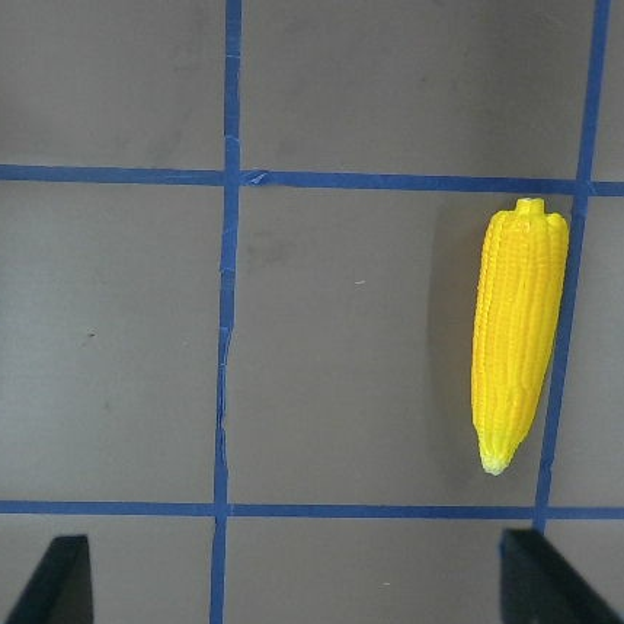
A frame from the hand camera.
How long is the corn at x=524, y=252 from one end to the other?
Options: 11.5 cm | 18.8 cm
18.8 cm
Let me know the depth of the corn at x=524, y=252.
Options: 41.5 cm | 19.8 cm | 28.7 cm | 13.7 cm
41.5 cm
